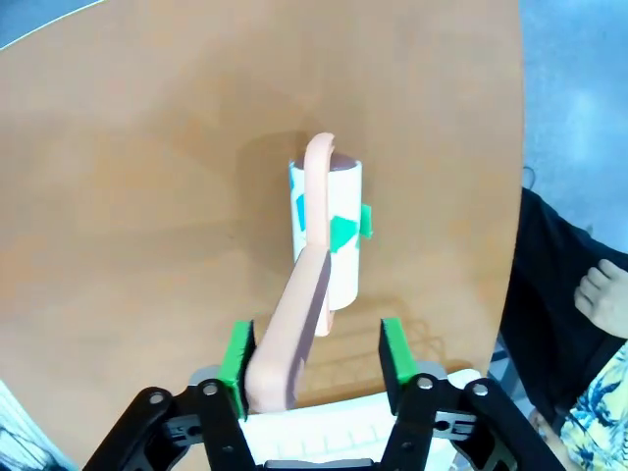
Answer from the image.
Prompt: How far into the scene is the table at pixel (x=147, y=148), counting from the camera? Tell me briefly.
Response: 21.8 cm, roughly.

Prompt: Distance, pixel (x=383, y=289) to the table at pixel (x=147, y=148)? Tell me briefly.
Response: Around 21.7 cm, point to point.

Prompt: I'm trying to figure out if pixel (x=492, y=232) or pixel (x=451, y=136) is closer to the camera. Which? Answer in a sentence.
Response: It's pixel (x=451, y=136).

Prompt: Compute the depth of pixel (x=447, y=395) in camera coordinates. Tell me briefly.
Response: About 10.1 cm.

